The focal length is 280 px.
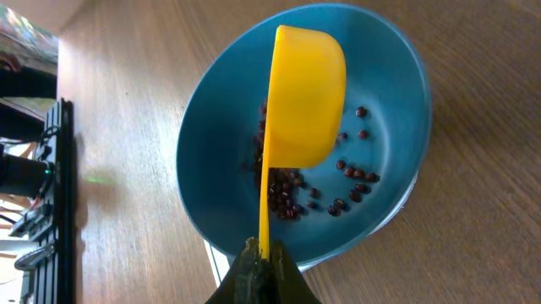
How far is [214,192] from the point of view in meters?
0.217

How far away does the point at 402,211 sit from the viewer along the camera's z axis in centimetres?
21.1

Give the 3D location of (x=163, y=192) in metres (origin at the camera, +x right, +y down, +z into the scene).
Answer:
(-0.136, 0.053, 0.357)

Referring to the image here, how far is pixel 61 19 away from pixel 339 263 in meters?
1.014

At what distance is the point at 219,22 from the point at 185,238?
31.3 centimetres

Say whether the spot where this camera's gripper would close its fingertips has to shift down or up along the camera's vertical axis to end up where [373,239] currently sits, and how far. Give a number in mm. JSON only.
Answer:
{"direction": "down", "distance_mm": 35}

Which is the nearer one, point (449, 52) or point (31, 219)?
point (449, 52)

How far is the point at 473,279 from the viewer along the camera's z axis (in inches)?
7.02

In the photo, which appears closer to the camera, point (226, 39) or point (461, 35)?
point (461, 35)

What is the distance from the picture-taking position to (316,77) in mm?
107

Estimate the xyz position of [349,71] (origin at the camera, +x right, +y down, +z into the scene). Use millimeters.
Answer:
(61, -60, 206)

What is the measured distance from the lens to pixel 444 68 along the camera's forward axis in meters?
0.229

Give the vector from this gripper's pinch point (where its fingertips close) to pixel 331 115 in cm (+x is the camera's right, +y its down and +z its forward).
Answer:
(2.6, -4.9, 1.5)

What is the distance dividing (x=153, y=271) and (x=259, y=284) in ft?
0.993

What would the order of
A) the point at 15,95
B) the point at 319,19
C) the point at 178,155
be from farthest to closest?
the point at 15,95, the point at 178,155, the point at 319,19

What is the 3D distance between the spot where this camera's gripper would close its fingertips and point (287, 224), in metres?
0.117

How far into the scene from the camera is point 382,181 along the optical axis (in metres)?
0.186

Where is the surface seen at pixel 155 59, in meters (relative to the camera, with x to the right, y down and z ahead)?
(-0.197, -0.160, 0.476)

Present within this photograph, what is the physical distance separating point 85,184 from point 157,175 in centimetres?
18.5

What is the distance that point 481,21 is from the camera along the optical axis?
226mm

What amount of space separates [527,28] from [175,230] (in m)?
0.379

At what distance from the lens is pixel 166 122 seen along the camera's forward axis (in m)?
0.401

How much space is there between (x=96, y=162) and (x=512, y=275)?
539mm

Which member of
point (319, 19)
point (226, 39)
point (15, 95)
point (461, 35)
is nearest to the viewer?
point (319, 19)

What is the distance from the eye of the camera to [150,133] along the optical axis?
41.3 cm

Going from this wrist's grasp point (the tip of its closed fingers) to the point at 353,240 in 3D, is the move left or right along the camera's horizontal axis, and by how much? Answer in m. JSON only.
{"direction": "right", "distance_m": 0.040}

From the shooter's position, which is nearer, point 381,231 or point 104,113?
point 381,231
